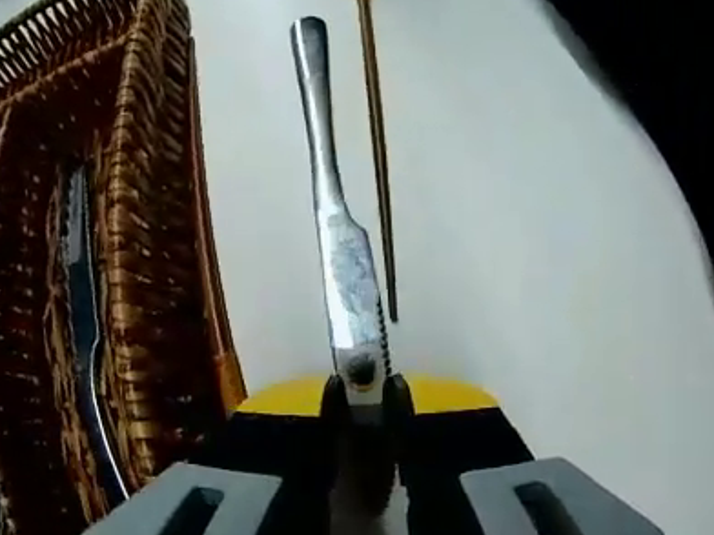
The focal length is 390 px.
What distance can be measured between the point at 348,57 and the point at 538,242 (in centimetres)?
12.2

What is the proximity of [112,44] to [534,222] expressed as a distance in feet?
0.624

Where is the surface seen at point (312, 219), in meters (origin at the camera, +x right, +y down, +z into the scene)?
(-0.017, -0.018, 0.144)

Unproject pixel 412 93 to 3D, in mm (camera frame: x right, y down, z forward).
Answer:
(25, -77, 158)

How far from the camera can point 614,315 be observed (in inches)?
5.05

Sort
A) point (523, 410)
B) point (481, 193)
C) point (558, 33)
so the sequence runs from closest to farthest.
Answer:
1. point (523, 410)
2. point (481, 193)
3. point (558, 33)

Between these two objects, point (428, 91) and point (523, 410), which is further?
point (428, 91)

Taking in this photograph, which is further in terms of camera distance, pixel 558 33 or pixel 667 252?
pixel 558 33

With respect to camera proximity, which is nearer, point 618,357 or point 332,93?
point 618,357

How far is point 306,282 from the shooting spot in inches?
5.42

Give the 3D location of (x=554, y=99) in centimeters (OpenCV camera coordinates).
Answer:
(9.7, -7.8, 15.5)

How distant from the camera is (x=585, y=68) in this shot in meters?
0.161

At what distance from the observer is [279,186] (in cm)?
14.8

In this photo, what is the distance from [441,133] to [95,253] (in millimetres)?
159

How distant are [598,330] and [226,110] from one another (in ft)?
0.609

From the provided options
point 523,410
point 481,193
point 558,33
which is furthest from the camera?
point 558,33

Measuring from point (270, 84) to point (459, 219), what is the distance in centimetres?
10.7

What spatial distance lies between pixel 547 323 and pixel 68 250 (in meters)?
0.203

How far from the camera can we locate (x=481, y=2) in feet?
0.574

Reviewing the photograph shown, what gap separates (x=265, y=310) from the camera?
13.6 centimetres

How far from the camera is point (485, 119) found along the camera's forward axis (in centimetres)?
15.3

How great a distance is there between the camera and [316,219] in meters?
0.143

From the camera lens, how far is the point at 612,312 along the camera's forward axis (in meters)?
0.129
